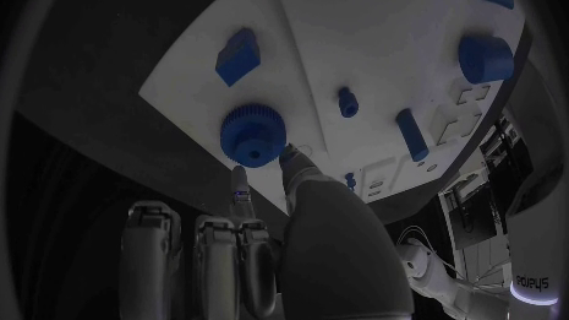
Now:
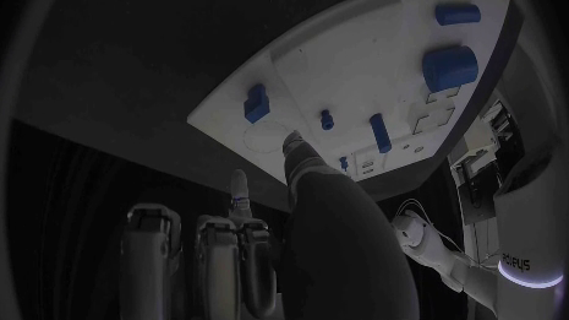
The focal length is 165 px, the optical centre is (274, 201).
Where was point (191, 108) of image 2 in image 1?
[146, 73]
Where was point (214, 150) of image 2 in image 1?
[182, 147]
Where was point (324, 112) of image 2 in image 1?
[344, 90]
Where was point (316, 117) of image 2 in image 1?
[331, 98]
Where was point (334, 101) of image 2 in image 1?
[358, 75]
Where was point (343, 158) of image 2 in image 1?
[349, 175]
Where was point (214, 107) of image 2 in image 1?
[178, 70]
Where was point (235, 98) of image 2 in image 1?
[208, 56]
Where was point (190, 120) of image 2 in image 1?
[144, 93]
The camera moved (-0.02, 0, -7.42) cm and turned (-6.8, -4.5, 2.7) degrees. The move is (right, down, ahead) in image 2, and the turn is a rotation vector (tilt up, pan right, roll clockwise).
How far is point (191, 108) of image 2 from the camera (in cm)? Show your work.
Match in image 1: (146, 73)
Lens distortion: too large to triangulate
Depth by eye ~ 16.2 cm
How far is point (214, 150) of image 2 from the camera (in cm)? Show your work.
Match in image 1: (182, 147)
Lens distortion: too large to triangulate
Depth by eye ~ 23.7 cm
